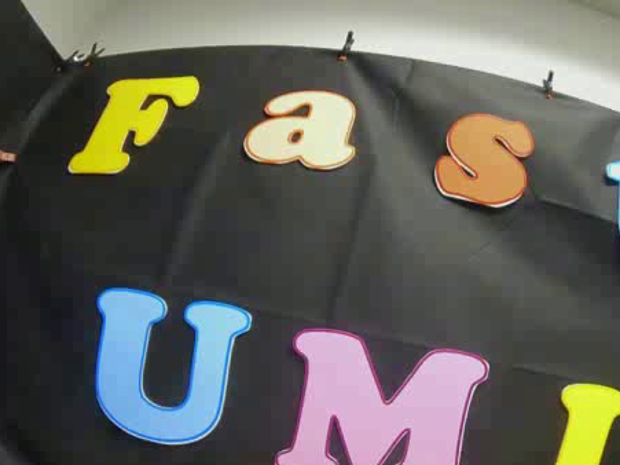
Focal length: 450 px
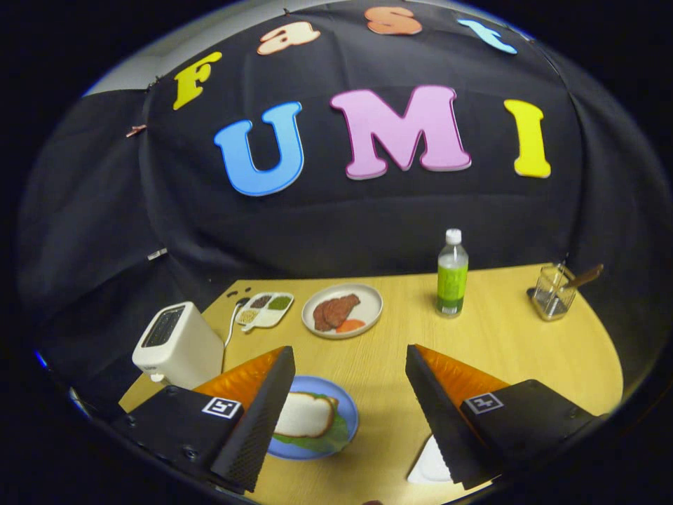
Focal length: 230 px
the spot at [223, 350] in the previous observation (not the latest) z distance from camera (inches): 30.4
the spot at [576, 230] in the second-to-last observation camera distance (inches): 30.1
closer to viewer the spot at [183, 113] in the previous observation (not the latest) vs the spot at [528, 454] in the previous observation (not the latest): spot at [528, 454] in the previous observation (not the latest)
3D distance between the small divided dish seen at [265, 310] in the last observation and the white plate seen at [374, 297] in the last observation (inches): 12.0
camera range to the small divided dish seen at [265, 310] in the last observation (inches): 23.9
